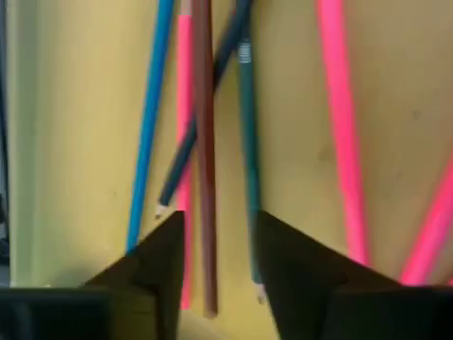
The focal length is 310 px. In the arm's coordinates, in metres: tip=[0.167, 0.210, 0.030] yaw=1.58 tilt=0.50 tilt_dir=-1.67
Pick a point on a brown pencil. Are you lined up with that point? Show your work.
Brown pencil: at (205, 189)
Going straight down, the gripper lands at: (255, 192)
Error right in the image ≈ -0.023 m
Error up in the image ≈ -0.002 m
Image right, in the arm's axes = (cos(yaw), sin(yaw)) = (cos(1.58), sin(1.58)) = (-0.009, 1.000)
Image up, in the arm's axes = (-sin(yaw), cos(yaw)) = (-1.000, -0.009)
Move = error right · image right + error up · image up = -0.023 · (-0.009, 1.000) + (-0.002) · (-1.000, -0.009) = (0.002, -0.023) m
Goal = tip + move = (0.167, 0.210) + (0.002, -0.023) = (0.169, 0.187) m
Length of the move = √(0.002² + (-0.023)²) = 0.023 m
Lined up (within 0.02 m)? 0.023 ≥ 0.02, so no
